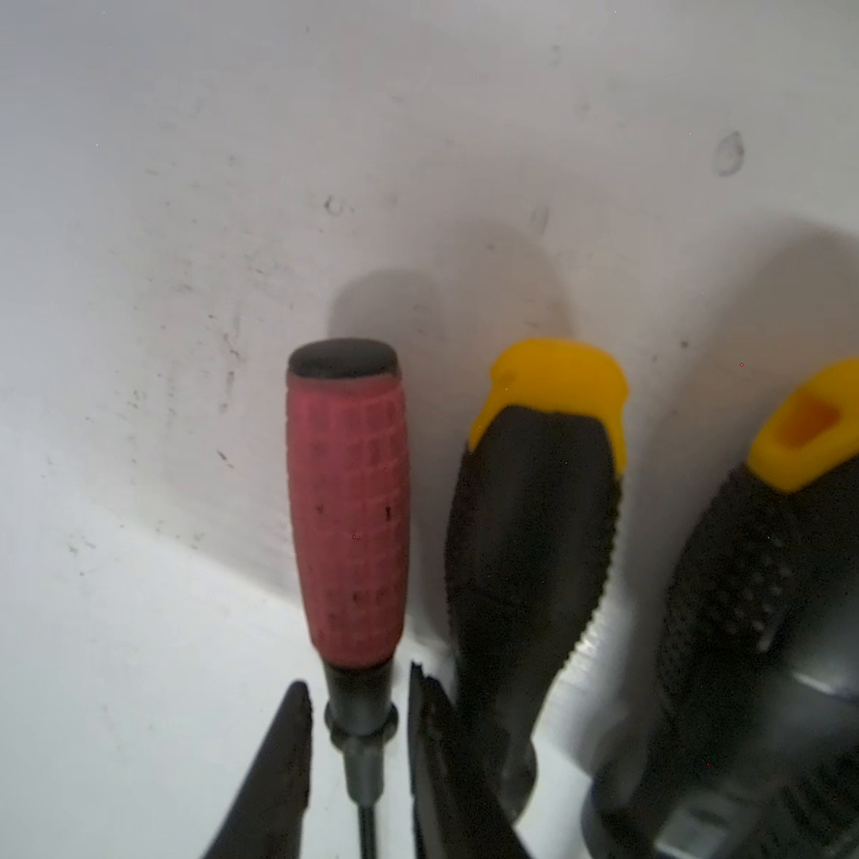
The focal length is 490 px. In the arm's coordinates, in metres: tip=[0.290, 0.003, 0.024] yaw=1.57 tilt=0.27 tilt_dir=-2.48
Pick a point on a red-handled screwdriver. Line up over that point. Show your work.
Red-handled screwdriver: at (349, 517)
Spot straight below the gripper: (359, 699)
Gap right in the image ≈ 0.000 m
Gap up in the image ≈ 0.041 m
Image right, in the arm's axes = (cos(yaw), sin(yaw)) = (cos(1.57), sin(1.57)) = (0.001, 1.000)
Image up, in the arm's axes = (-sin(yaw), cos(yaw)) = (-1.000, 0.001)
Move = gap right · image right + gap up · image up = 0.000 · (0.001, 1.000) + 0.041 · (-1.000, 0.001) = (-0.041, 0.000) m
New position = tip + move = (0.290, 0.003) + (-0.041, 0.000) = (0.249, 0.003) m
Distance to move = √((-0.041)² + 0.000²) = 0.041 m
Lined up before moving (within 0.02 m)? 0.041 ≥ 0.02, so no
